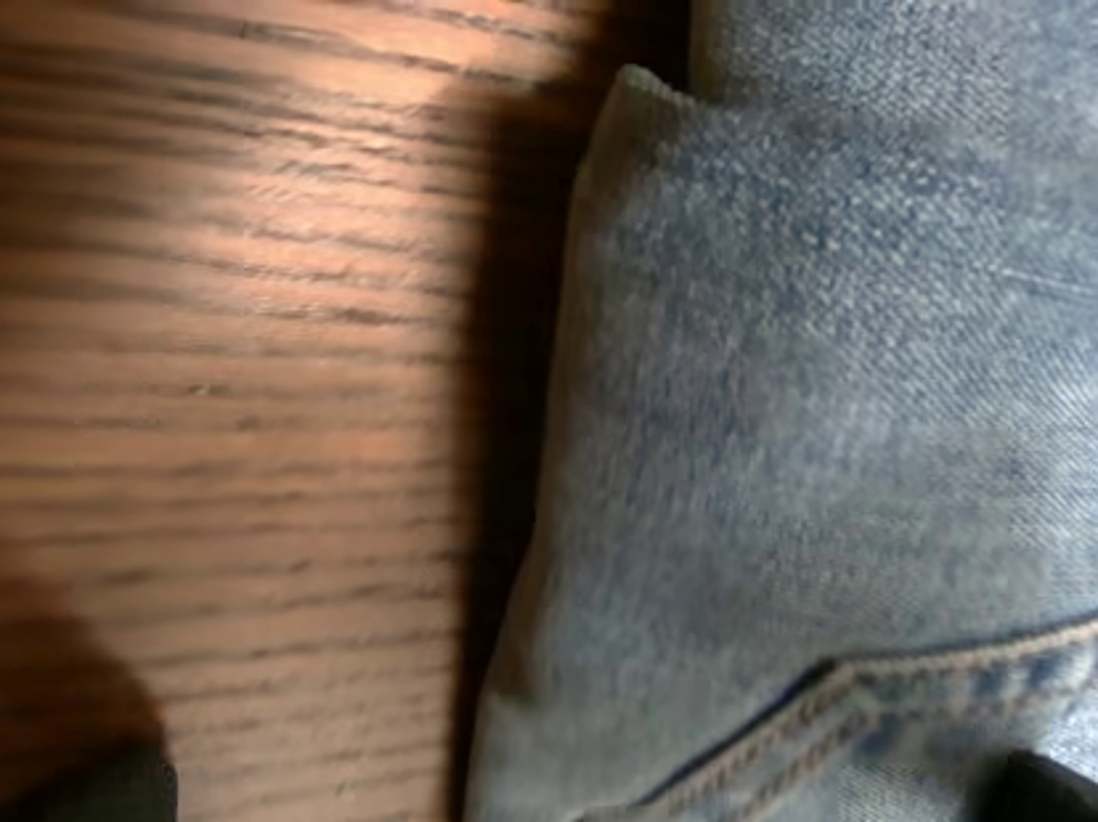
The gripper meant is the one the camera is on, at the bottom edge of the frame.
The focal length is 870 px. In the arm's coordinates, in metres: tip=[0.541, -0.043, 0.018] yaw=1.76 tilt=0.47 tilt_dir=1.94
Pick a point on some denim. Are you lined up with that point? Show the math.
Denim: at (987, 494)
Where the gripper would land: (543, 732)
Error right in the picture: about 0.048 m
Error up in the picture: about 0.028 m
Picture right, in the arm's axes = (cos(yaw), sin(yaw)) = (cos(1.76), sin(1.76)) = (-0.188, 0.982)
Picture up, in the arm's axes = (-sin(yaw), cos(yaw)) = (-0.982, -0.188)
Move = error right * picture right + error up * picture up = 0.048 * (-0.188, 0.982) + 0.028 * (-0.982, -0.188) = (-0.037, 0.042) m
Target = tip + move = (0.541, -0.043) + (-0.037, 0.042) = (0.504, -0.001) m
Length of the move = sqrt((-0.037)^2 + 0.042^2) = 0.056 m
Lined up (within 0.02 m)? 0.056 >= 0.02, so no
